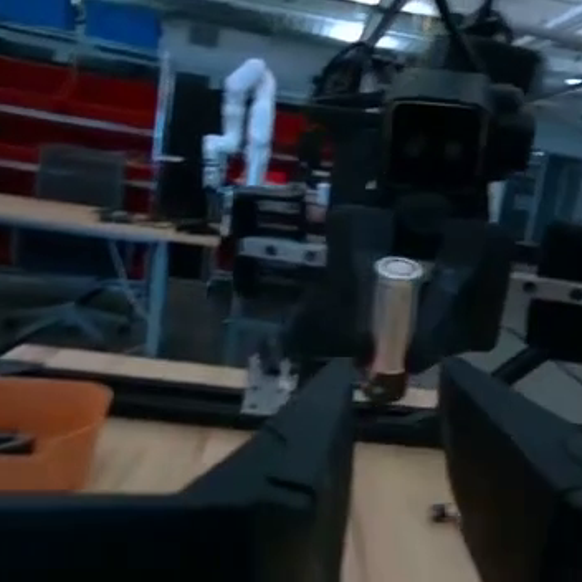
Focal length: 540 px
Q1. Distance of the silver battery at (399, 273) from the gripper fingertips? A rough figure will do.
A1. 6 centimetres in a straight line.

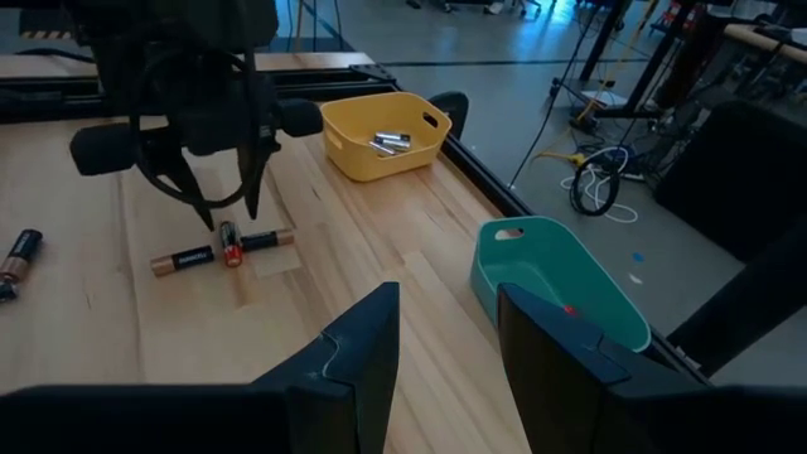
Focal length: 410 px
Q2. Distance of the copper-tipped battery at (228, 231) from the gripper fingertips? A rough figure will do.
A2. 32 centimetres in a straight line.

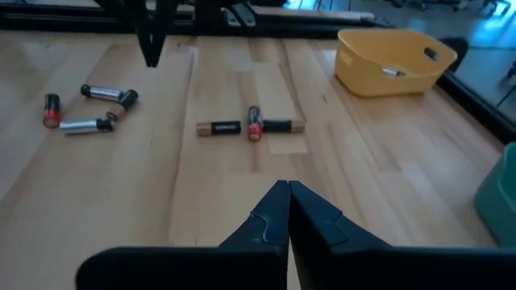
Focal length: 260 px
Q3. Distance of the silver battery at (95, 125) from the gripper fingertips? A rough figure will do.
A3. 25 centimetres in a straight line.

